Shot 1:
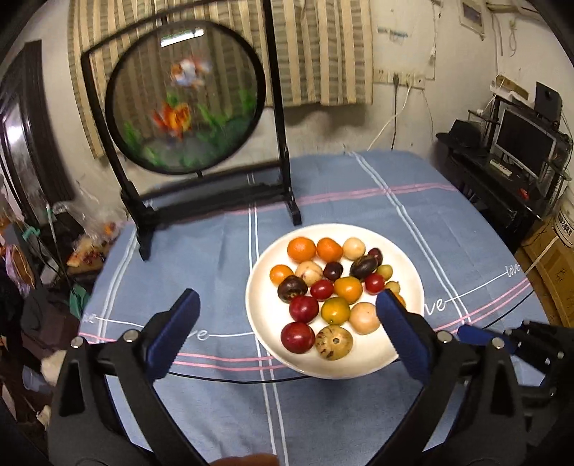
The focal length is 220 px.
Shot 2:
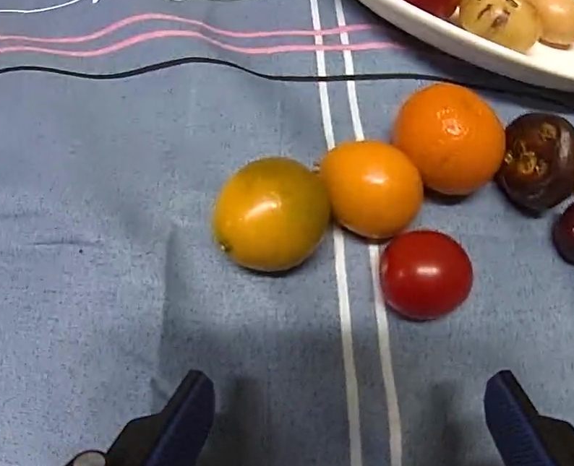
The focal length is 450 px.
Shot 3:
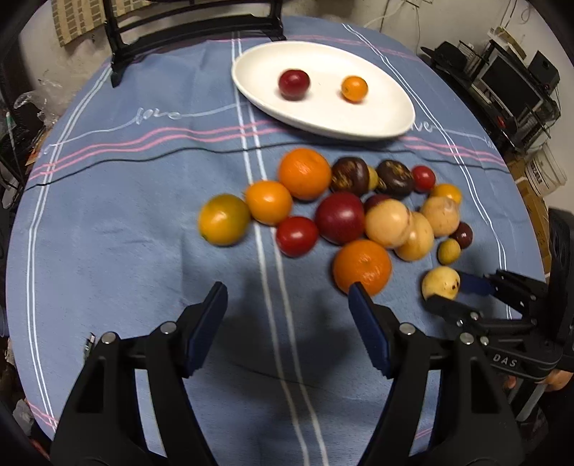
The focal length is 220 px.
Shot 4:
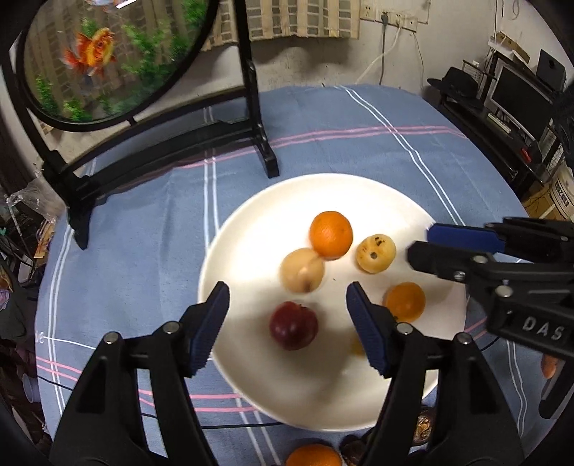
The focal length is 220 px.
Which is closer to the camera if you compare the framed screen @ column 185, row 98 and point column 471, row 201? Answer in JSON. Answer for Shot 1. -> {"answer": "framed screen @ column 185, row 98"}
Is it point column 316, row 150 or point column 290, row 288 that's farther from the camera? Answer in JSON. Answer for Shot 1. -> {"answer": "point column 316, row 150"}
